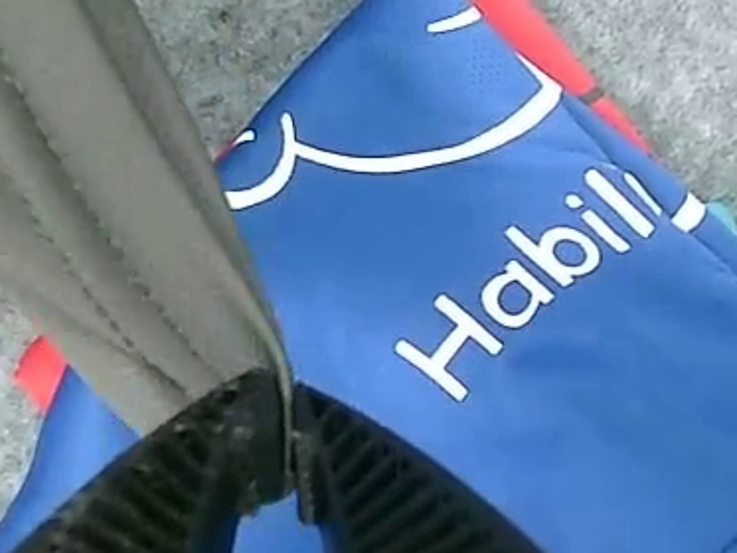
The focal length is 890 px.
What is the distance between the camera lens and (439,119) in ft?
0.61

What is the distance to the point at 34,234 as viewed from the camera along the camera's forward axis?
177 millimetres

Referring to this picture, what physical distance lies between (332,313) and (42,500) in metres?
0.07

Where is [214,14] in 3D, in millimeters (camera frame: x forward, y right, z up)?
(211, -36, 62)

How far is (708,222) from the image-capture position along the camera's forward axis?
19.8 centimetres

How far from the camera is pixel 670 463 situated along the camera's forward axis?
0.652 feet

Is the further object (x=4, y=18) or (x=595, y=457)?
(x=595, y=457)

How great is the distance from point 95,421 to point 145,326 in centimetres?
2.6

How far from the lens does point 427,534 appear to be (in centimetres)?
9.9

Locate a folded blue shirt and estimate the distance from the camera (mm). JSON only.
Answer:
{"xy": [566, 399], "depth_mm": 202}

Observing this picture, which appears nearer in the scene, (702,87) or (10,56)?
(10,56)

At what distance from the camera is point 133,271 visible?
6.76 inches

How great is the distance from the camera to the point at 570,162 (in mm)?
186

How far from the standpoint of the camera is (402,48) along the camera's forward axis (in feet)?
0.60

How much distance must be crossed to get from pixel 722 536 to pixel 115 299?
0.14m

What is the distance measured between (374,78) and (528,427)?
0.09 meters

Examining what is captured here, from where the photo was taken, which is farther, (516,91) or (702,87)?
(702,87)

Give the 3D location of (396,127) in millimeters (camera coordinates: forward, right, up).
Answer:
(186, 6, 31)
